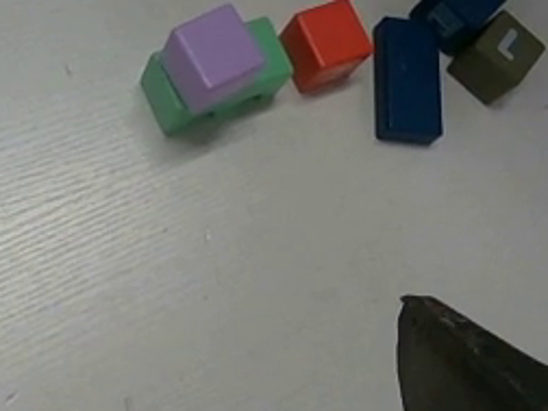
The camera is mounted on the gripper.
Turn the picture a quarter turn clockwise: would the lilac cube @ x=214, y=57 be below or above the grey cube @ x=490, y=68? Above
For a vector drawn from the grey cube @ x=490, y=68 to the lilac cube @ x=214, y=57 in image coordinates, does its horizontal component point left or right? Left
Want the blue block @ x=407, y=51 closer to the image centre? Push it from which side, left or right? Right
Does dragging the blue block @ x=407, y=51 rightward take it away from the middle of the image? Yes
